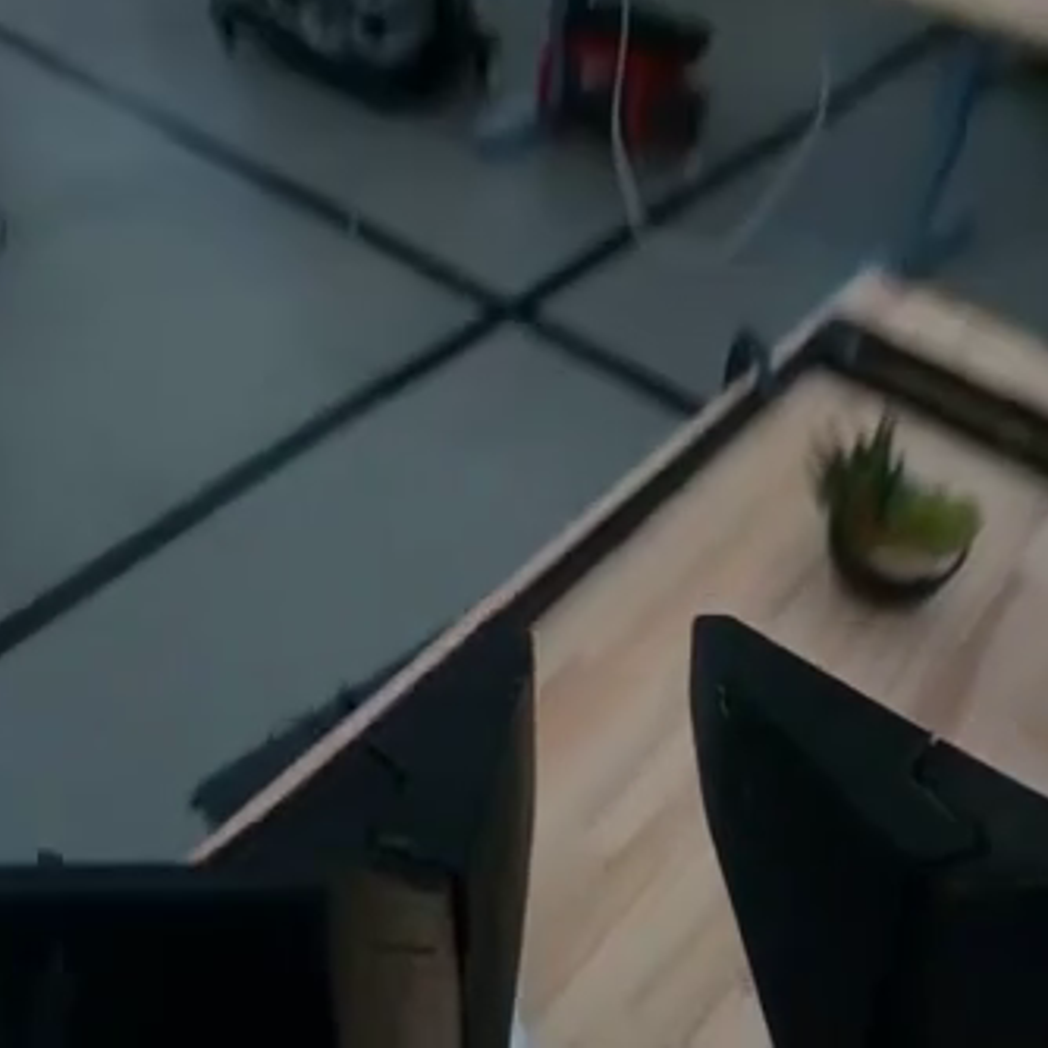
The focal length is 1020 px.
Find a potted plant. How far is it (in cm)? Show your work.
Pixel: (902, 519)
Opposite edges: (820, 450), (946, 581)
Size in the image = sqrt((946 - 820)^2 + (581 - 450)^2) = 182 px
Physical size ≈ 12.9 cm
Distance = focal length * physical size / size in the image = 1020 * 12.9 / 182 = 72.3 cm
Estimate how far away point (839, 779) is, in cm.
6.9
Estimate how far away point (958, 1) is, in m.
1.921
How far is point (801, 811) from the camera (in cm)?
7.6
